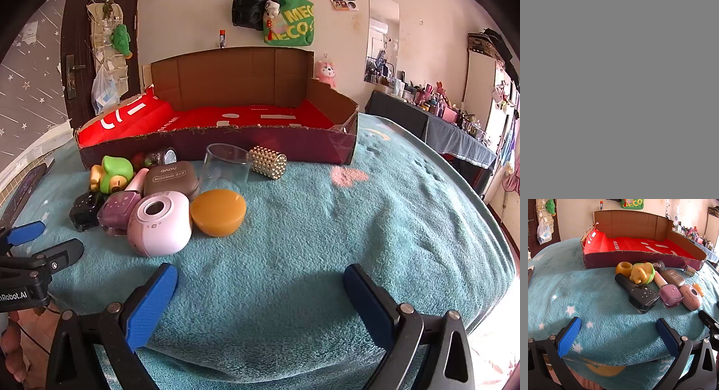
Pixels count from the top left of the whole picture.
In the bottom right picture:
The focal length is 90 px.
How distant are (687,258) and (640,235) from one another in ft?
0.882

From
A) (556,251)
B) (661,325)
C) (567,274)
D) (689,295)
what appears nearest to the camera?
(661,325)

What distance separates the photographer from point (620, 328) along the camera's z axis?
102mm

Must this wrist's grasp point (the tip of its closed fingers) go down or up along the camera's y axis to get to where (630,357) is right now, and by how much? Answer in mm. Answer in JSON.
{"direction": "down", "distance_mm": 35}

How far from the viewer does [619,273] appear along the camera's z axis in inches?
6.00

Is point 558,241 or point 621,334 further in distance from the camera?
point 558,241

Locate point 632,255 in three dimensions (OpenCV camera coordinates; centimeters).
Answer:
(1.8, -7.4, 16.3)

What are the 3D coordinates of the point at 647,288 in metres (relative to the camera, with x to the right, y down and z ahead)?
(0.035, -0.009, 0.126)

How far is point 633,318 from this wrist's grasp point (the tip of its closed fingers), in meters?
0.028

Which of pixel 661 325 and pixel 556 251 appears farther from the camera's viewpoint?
pixel 556 251

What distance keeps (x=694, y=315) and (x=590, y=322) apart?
0.161 m

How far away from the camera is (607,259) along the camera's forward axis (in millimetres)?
164

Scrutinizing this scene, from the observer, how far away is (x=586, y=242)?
15.5 cm

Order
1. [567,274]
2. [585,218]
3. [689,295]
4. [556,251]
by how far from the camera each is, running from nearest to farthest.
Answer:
[689,295] → [567,274] → [556,251] → [585,218]

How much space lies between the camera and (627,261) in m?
0.177

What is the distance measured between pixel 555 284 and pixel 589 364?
0.511 ft

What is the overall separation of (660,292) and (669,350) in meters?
0.084

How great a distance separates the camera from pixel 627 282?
13.7cm

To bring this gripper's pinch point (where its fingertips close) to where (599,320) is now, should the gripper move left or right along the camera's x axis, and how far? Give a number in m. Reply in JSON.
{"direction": "left", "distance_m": 0.021}

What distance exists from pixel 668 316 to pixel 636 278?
71 millimetres

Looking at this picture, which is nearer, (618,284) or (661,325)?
(661,325)

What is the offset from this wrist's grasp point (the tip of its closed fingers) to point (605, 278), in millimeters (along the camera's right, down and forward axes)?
(-24, -62, 29)

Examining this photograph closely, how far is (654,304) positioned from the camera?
0.121 meters

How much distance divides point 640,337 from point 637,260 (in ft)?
0.472

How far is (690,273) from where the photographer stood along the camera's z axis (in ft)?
0.614

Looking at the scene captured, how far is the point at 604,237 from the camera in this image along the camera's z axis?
299 mm

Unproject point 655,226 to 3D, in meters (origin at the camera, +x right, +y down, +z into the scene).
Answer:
(0.158, -0.318, 0.320)
